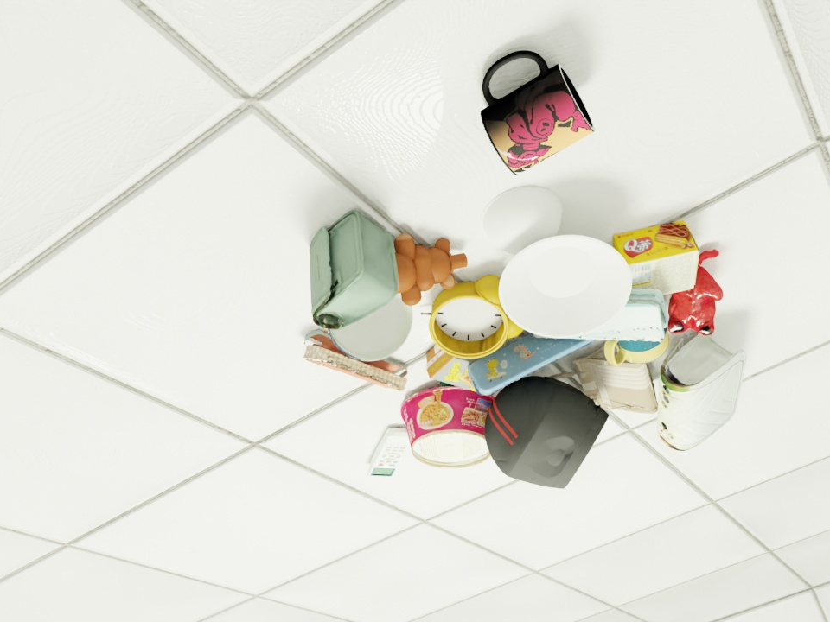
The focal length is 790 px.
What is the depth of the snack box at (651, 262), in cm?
110.9
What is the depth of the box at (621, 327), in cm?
112.5
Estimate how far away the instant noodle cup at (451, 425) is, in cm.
134.2
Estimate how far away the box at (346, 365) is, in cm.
120.4
